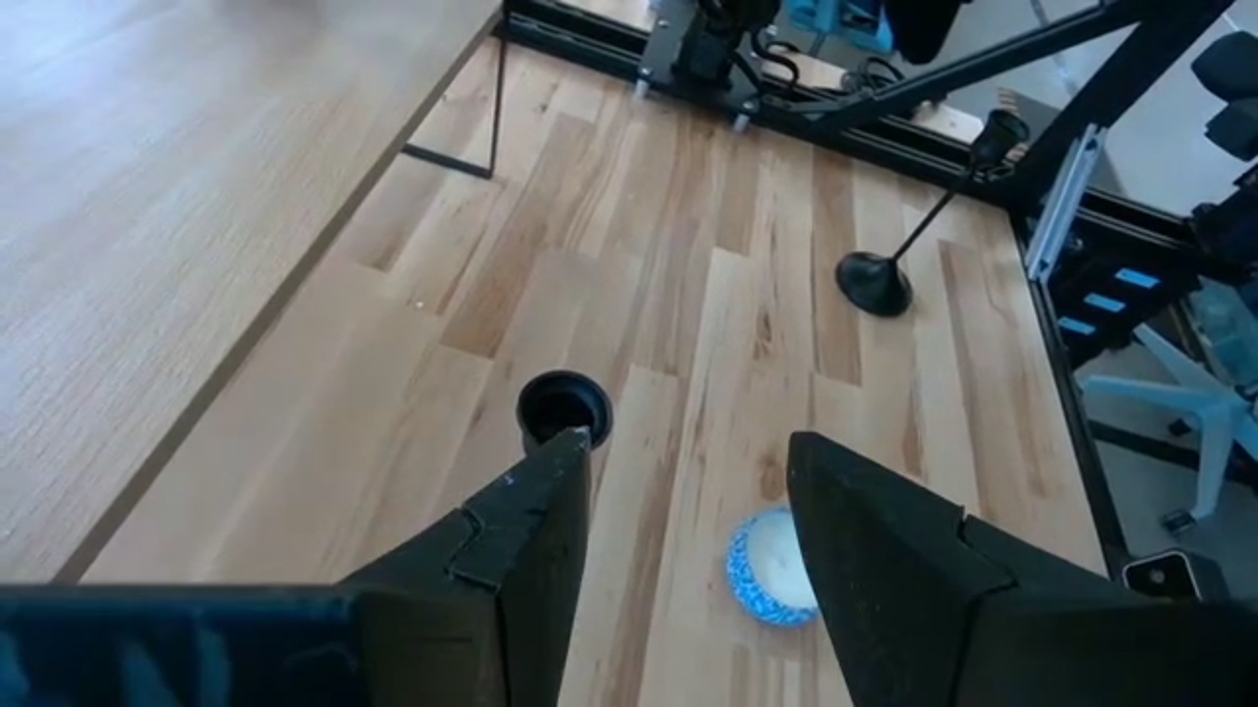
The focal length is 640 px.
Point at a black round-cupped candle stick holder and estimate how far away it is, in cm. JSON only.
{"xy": [561, 403], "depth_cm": 22.3}
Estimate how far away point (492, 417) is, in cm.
39.8
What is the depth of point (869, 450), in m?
0.454
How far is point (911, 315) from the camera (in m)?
0.551
